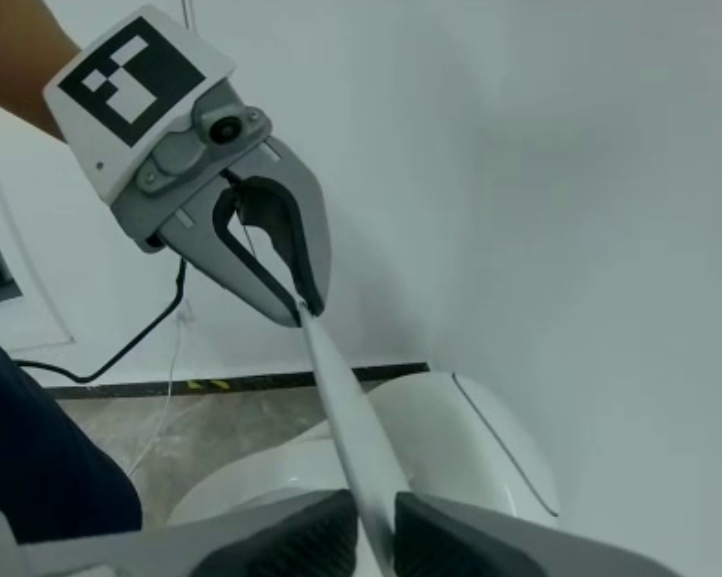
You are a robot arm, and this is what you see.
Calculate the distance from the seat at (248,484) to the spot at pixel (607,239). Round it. 78 cm
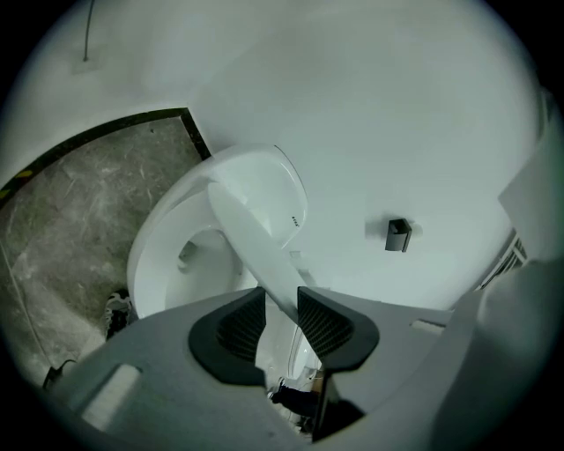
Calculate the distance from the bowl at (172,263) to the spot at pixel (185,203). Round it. 14 cm
